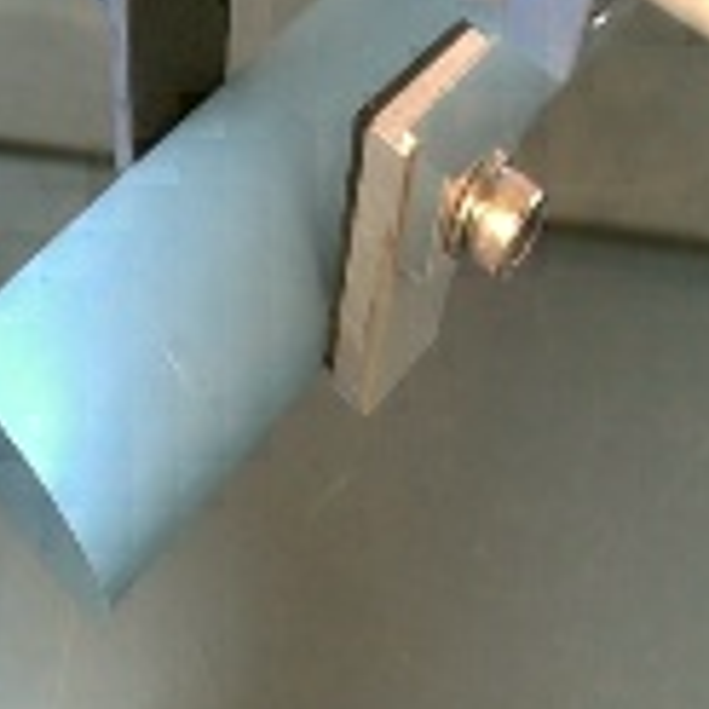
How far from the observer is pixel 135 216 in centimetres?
13.4

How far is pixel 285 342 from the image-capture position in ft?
0.46

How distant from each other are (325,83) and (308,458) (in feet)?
0.47

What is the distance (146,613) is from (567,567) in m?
0.12

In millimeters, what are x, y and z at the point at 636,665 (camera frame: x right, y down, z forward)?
(79, 66, 266)

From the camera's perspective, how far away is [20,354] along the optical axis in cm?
12.0

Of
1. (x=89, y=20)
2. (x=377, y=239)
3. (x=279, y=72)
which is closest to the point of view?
(x=377, y=239)

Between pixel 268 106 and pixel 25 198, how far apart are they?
20.2 cm

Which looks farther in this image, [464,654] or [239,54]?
[239,54]

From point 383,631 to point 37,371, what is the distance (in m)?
0.16

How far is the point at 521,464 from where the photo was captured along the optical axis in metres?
0.29

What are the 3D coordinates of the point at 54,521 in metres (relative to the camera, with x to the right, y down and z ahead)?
(-0.042, 0.017, 0.121)

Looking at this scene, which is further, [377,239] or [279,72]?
[279,72]

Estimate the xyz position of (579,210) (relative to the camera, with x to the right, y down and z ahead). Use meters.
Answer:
(0.077, -0.037, 0.336)

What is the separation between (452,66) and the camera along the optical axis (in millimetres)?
126

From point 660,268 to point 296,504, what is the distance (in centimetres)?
15.1

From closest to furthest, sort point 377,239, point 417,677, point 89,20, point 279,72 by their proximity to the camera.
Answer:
point 377,239, point 279,72, point 417,677, point 89,20

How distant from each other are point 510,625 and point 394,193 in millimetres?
168

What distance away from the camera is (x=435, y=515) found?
0.28 m

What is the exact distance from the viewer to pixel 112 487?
0.397 feet

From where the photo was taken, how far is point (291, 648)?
0.25 meters

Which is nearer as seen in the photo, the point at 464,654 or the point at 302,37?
the point at 302,37

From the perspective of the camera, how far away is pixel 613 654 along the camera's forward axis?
0.27 meters
